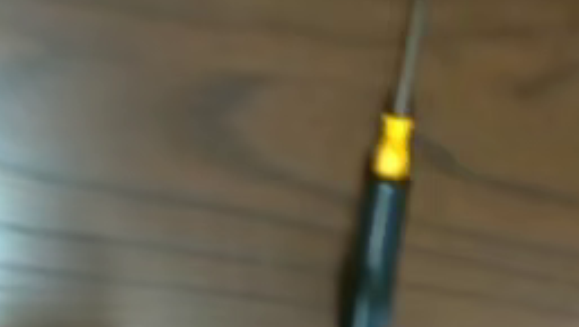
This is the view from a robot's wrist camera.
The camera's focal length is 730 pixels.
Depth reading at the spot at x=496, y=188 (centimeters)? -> 31.1
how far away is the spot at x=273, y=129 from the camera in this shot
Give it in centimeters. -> 28.0
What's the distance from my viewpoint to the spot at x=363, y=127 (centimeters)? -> 28.9
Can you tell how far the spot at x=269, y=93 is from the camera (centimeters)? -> 27.5
